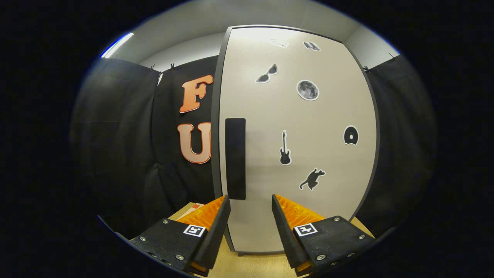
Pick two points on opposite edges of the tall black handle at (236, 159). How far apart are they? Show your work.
Actual span ≈ 3.2 cm
Edge pixels: (225, 159), (245, 159)
Apparent span = 245 - 225 = 20 px
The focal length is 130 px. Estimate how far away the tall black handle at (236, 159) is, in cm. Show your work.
Distance = focal length * actual span / apparent span = 130 * 3.2 / 20 = 20.8 cm
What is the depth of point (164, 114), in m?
0.868
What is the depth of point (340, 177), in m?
0.190
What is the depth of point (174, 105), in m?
0.849
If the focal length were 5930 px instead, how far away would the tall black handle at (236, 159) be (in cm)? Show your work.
Distance = focal length * actual span / apparent span = 5930 * 3.2 / 20 = 948.8 cm
